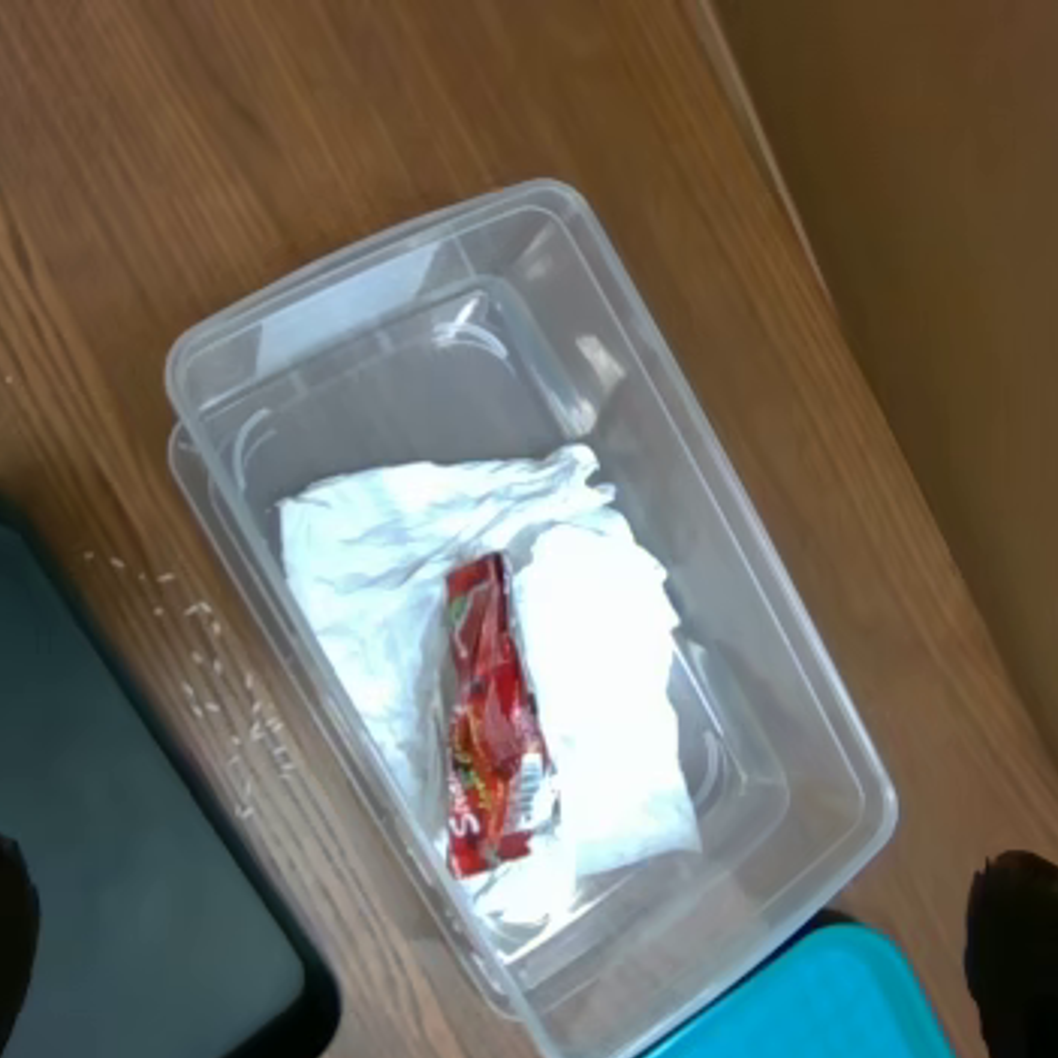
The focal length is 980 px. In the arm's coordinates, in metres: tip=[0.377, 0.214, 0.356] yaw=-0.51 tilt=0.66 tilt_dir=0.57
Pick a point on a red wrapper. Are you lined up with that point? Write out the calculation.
Red wrapper: pixel (498, 758)
Where the gripper would land if lowered straight down: (218, 710)
Error right in the image ≈ 0.110 m
Error up in the image ≈ -0.017 m
Image right, in the arm's axes = (cos(yaw), sin(yaw)) = (cos(-0.51), sin(-0.51)) = (0.873, -0.488)
Image up, in the arm's axes = (-sin(yaw), cos(yaw)) = (0.488, 0.873)
Move = error right × image right + error up × image up = 0.110 × (0.873, -0.488) + (-0.017) × (0.488, 0.873) = (0.088, -0.069) m
New position = tip + move = (0.377, 0.214) + (0.088, -0.069) = (0.465, 0.145) m
Distance to move = √(0.088² + (-0.069)²) = 0.112 m
Lined up (within 0.02 m)? 0.112 ≥ 0.02, so no
